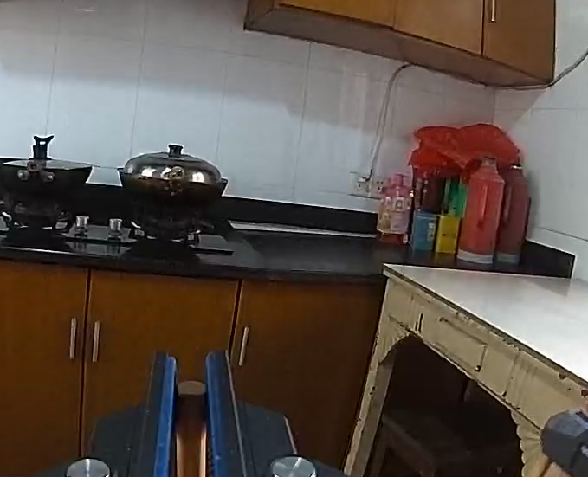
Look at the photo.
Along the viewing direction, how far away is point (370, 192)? around 2.03 m
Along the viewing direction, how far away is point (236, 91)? around 1.80 m
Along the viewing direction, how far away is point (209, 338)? around 1.33 m
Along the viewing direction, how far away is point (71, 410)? around 1.26 m
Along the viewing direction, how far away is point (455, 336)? around 1.08 m
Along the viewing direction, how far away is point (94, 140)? around 1.67 m
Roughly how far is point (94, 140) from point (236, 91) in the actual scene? around 0.52 m
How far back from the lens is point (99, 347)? around 1.24 m
